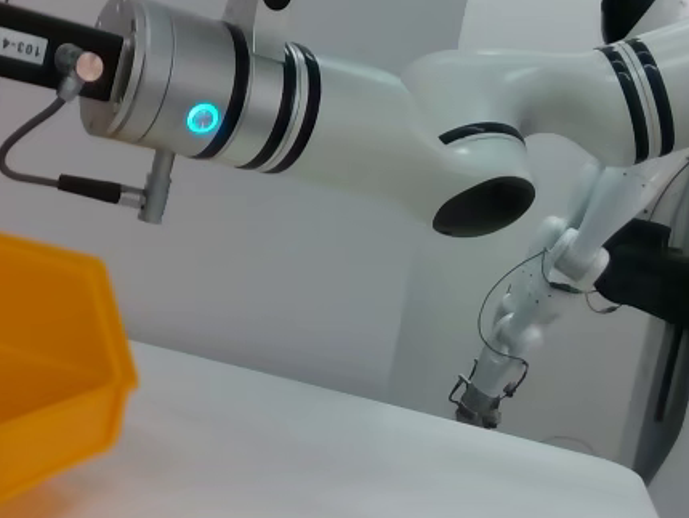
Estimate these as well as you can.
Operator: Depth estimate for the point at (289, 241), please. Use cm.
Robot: 85.9cm.
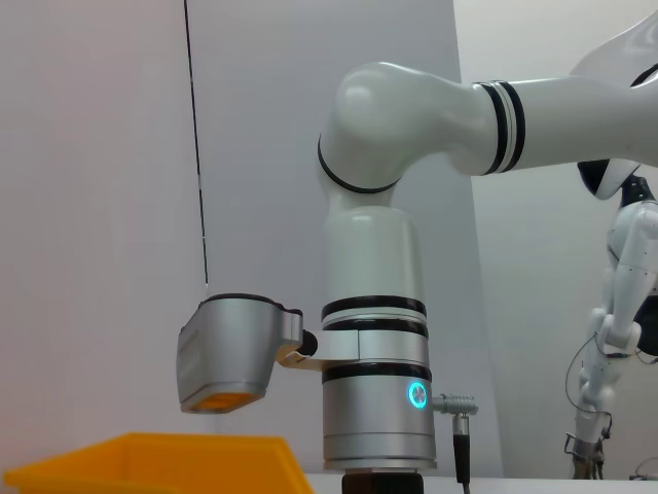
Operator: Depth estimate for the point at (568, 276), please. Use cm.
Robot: 248.7cm.
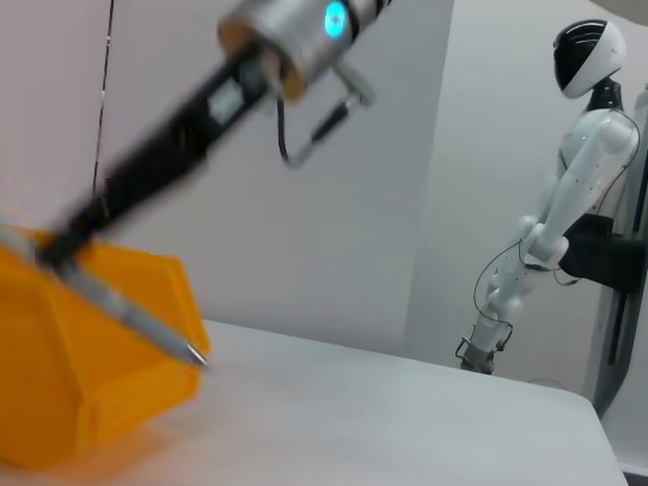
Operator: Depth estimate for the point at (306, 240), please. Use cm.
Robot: 86.8cm.
